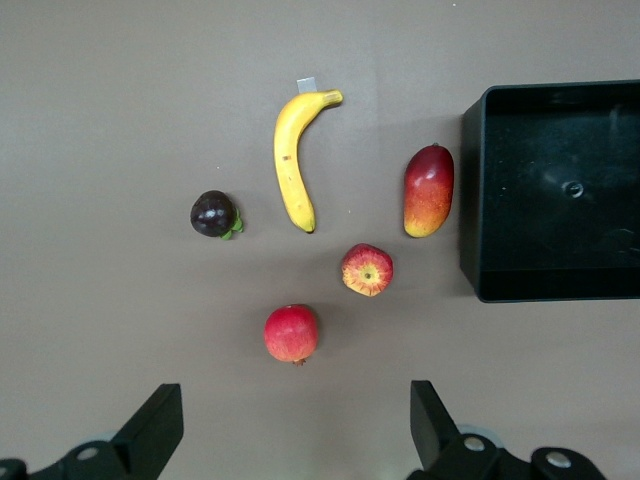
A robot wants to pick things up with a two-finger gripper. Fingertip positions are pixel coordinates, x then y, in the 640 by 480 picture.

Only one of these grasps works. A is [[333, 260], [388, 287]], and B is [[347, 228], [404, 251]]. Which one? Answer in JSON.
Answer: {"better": "A", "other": "slips"}

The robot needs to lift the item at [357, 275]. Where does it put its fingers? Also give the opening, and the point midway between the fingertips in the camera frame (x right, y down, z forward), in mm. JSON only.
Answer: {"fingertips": [[335, 275], [397, 257]], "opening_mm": 88, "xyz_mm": [59, 30, 534]}

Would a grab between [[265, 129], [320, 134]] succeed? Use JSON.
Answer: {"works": true}

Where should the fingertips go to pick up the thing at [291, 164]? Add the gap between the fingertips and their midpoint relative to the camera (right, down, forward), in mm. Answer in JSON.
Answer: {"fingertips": [[268, 152], [308, 161]], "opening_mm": 55, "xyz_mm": [-47, -119, 528]}

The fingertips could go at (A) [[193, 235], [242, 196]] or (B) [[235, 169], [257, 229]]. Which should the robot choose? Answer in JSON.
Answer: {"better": "A", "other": "misses"}

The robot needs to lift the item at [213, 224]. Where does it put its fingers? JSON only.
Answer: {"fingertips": [[201, 186], [230, 241]]}

